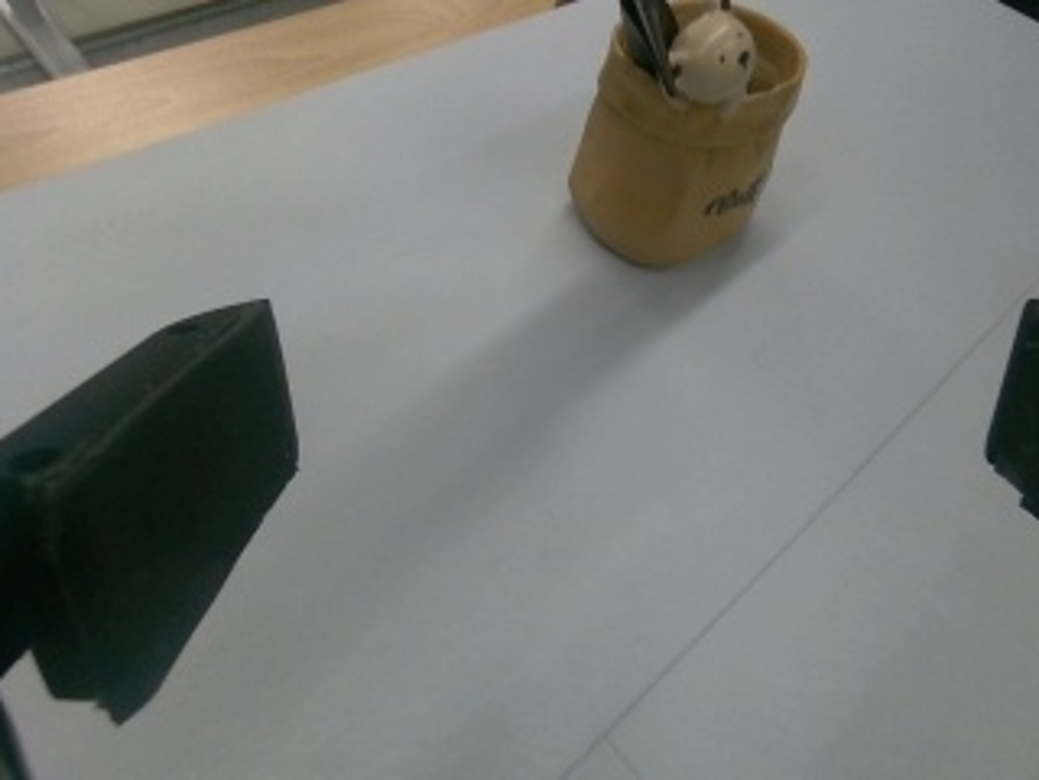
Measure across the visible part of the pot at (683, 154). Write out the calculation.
True size ≈ 7.3 cm
Edges: (596, 102), (770, 164)
Size in pixels = √((770 - 596)² + (164 - 102)²) = 185 px
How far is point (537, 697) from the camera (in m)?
0.19
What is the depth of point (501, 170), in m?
0.32
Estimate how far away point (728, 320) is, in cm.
28.8
